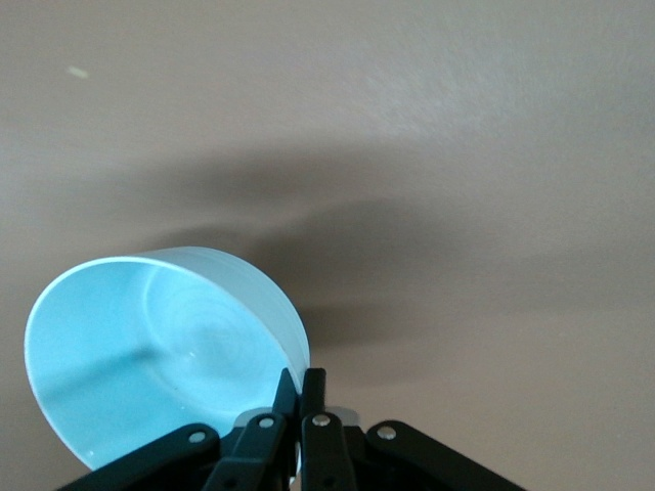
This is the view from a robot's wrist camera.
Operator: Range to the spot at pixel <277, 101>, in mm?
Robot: 213 mm
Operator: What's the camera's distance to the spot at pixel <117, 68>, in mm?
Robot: 213 mm
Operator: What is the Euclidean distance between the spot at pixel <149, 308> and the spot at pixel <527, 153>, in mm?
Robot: 206 mm
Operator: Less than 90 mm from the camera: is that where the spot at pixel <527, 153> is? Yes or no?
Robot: No
